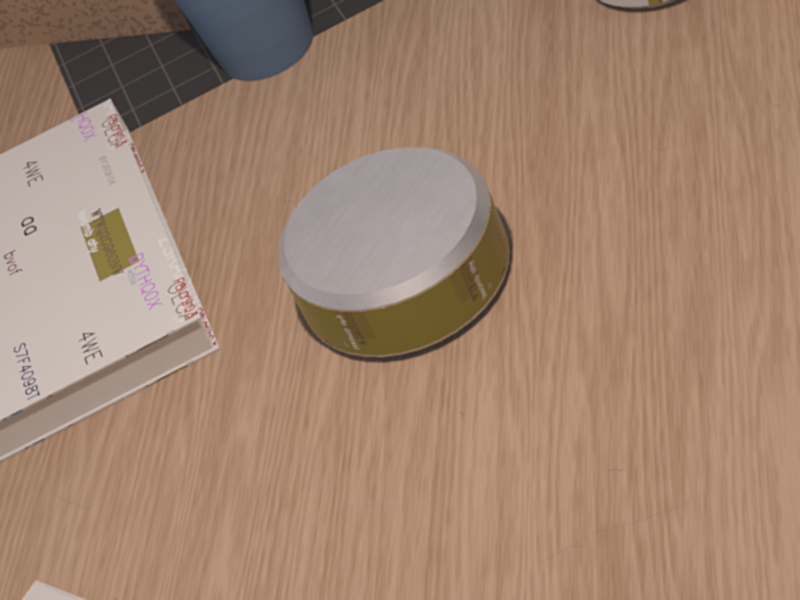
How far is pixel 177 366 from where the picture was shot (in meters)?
0.674

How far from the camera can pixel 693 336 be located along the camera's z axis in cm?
60.0

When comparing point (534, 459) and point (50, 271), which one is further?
point (50, 271)

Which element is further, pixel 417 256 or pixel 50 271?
pixel 50 271

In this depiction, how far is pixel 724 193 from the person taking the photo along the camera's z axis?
64.3cm

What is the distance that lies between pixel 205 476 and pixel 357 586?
87mm

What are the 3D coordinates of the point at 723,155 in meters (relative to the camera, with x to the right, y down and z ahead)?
(0.125, -0.056, 0.657)

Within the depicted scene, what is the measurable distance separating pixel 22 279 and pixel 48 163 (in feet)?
0.241

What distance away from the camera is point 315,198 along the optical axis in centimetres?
66.3

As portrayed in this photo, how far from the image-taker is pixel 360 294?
2.027 ft

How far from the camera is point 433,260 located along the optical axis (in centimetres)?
61.7

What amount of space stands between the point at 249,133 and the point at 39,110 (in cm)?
12.9

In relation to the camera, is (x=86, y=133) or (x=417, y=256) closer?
(x=417, y=256)

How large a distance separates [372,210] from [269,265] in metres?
0.070

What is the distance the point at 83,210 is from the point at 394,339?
0.581 ft

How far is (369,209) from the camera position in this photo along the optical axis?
2.126ft

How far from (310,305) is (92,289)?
0.364 feet

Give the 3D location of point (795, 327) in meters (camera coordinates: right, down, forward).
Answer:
(0.137, 0.010, 0.588)

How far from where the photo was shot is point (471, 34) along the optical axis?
0.761 m

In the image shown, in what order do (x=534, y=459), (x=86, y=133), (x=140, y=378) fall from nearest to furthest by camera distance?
(x=534, y=459), (x=140, y=378), (x=86, y=133)

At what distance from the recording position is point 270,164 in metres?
0.744

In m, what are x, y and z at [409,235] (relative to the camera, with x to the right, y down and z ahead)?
(0.004, -0.024, 0.631)

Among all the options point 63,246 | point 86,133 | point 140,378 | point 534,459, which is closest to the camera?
point 534,459
